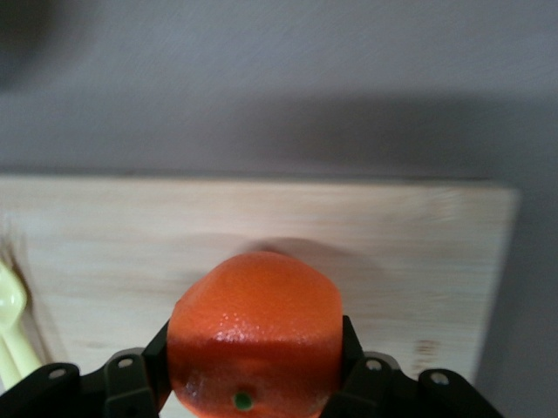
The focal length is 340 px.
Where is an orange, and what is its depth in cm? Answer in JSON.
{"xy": [255, 335], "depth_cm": 11.4}
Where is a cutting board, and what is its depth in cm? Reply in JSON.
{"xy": [111, 248], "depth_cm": 18.3}
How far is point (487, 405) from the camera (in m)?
0.09
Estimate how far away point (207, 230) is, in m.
0.17
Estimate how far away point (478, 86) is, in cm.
14.8
